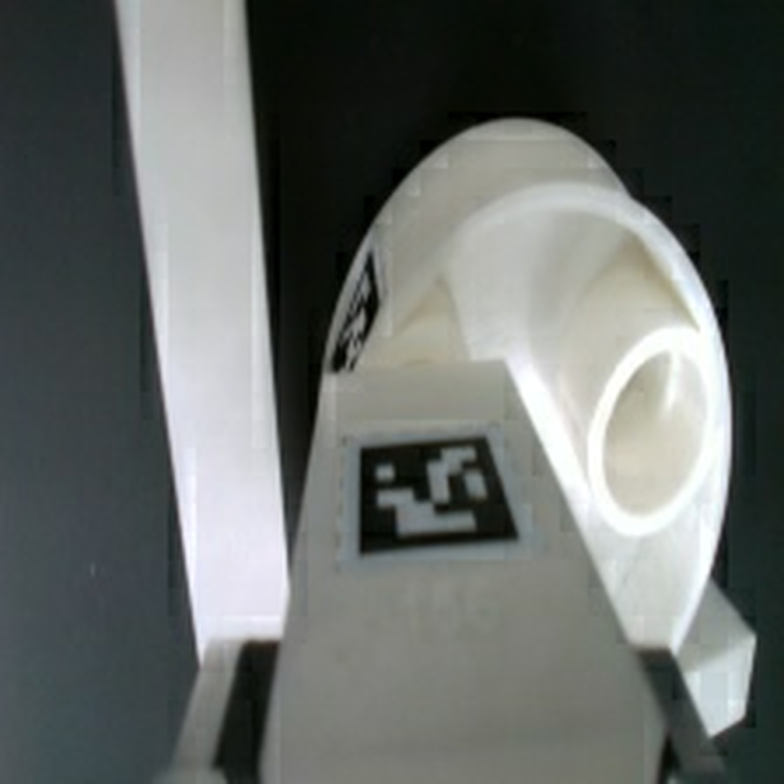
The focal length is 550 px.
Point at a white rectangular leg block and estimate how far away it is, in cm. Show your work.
Location: (187, 68)
Opposite edges: (155, 327), (262, 314)
Span in the image = sqrt((262 - 155)^2 + (327 - 314)^2) = 108 px
True span: about 1.9 cm
Depth = focal length * true span / span in the image = 550 * 1.9 / 108 = 9.7 cm
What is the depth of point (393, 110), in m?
0.137
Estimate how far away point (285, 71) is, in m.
0.128
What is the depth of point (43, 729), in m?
0.146
